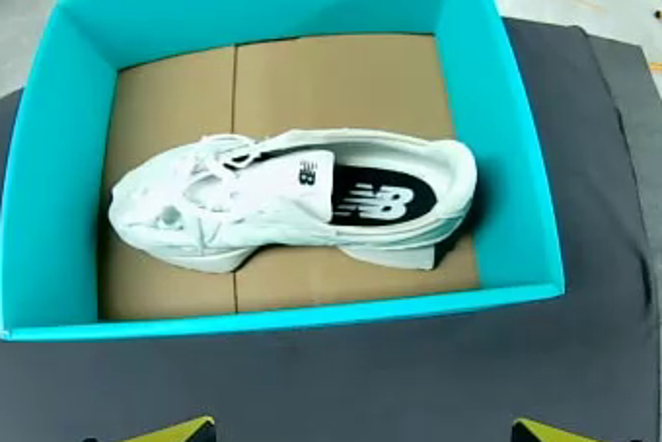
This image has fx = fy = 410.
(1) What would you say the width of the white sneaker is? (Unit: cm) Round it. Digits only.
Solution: 8
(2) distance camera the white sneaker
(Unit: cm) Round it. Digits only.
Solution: 25
